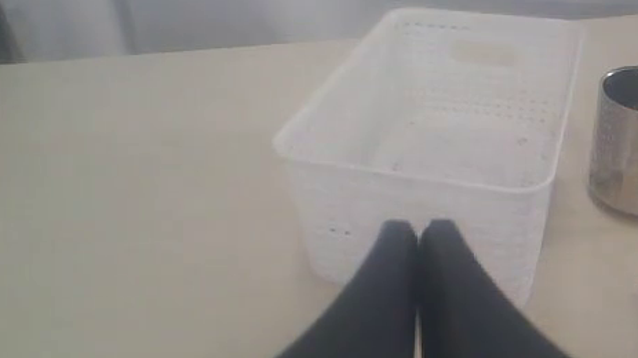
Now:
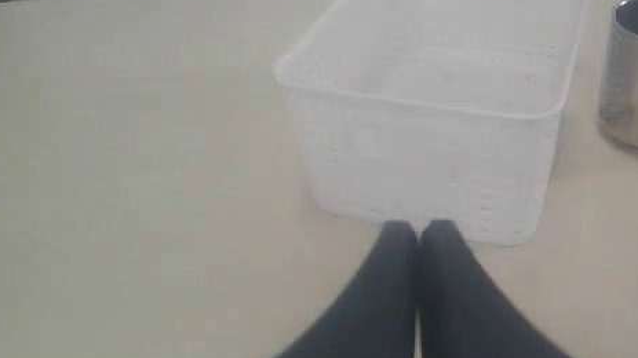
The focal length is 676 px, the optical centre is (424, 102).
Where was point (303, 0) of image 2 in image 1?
[302, 62]
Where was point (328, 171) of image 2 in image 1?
[325, 239]
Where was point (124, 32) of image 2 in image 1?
[127, 94]
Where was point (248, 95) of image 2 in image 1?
[247, 159]
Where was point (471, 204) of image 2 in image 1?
hidden
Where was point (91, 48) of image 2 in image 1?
[94, 111]
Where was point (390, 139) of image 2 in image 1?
[386, 210]
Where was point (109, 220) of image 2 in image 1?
[108, 288]
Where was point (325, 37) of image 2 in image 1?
[324, 107]
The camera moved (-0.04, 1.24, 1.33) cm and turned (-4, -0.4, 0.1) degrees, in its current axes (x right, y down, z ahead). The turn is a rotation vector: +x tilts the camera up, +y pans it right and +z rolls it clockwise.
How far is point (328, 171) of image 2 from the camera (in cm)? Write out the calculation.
Same point in image 1: (325, 239)
Lens distortion: small
With the camera's turn undone = (325, 239) rotated by (4, 0.4, -0.1) degrees = (331, 191)
Shift in y = 191 - 171 = 20 px
Pixels from centre = 191 - 102 = 89 px
Depth = (focal length * move down - pixels from centre * move ahead) / shift = (676 * 1.24 - 89 * 1.33) / 20 = (838.24 - 118.37) / 20 = 719.87 / 20 = 36.0 cm
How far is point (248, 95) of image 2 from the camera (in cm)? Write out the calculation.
Same point in image 1: (247, 159)
Lens distortion: small
With the camera's turn undone = (247, 159) rotated by (4, 0.4, -0.1) degrees = (253, 112)
Shift in y = 112 - 95 = 17 px
Pixels from centre = 112 - 102 = 10 px
Depth = (focal length * move down - pixels from centre * move ahead) / shift = (676 * 1.24 - 10 * 1.33) / 17 = (838.24 - 13.3) / 17 = 824.94 / 17 = 48.5 cm
